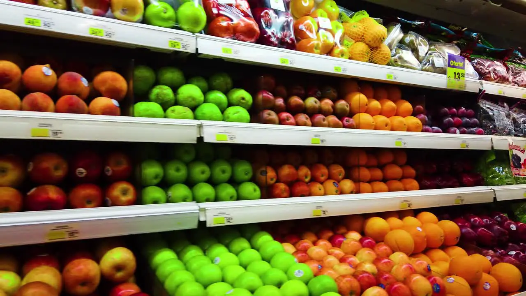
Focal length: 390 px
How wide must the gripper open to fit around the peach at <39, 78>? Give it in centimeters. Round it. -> roughly 7 centimeters
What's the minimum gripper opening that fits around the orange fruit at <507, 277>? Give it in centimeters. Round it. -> Looks like 7 centimeters.
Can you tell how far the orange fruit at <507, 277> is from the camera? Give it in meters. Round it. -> I'd say 1.02 meters.
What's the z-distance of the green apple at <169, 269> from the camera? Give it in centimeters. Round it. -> Roughly 82 centimeters from the viewpoint.
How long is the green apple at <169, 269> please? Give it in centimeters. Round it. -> It comes to about 6 centimeters.
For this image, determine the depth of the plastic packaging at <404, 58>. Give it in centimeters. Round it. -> 134 centimeters or so.
